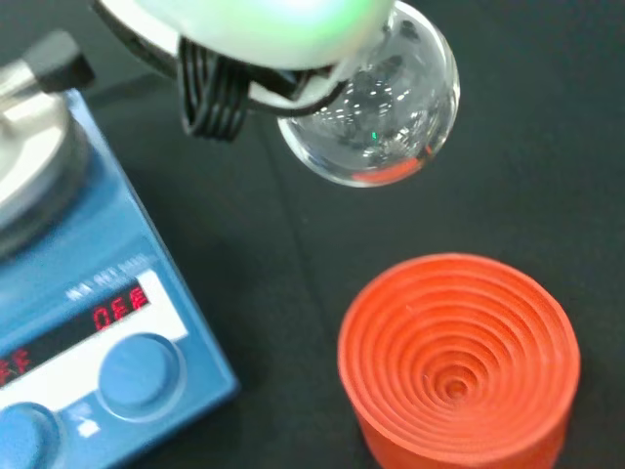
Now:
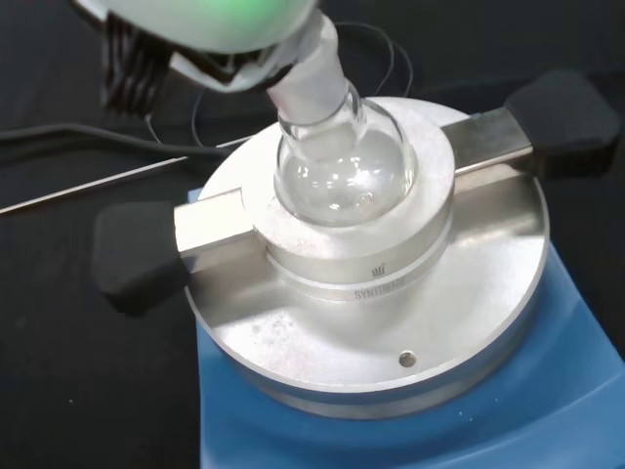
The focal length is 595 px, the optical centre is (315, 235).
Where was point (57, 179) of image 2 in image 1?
out of view
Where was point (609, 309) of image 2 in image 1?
[196, 193]
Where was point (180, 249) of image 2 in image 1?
out of view
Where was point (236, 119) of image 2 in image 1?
out of view
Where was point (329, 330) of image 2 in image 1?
out of view
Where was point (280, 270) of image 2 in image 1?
out of view
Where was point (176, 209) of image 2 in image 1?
out of view
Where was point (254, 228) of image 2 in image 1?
out of view
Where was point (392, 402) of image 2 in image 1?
out of view
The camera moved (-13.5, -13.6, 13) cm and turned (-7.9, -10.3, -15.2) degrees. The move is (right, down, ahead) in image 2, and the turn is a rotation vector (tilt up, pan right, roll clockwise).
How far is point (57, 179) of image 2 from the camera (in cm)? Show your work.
Same point in image 1: out of view, so can't triangulate
Depth by eye ≈ 42.1 cm
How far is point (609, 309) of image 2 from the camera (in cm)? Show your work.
Same point in image 1: (196, 193)
Lens distortion: small
Corrected for the turn = (196, 193) rotated by (7.9, 10.3, 15.2) degrees = (328, 95)
Parallax in x = 328 - 609 = -281 px
Pixels from centre = 328 - 315 = 13 px
Depth = (focal length · move right - pixels from centre · move ahead) / parallax = (595 · (-13.5) - 13 · 13) / (-281) = (-8032.5 - 169) / (-281) = -8201.5 / (-281) = 29.2 cm
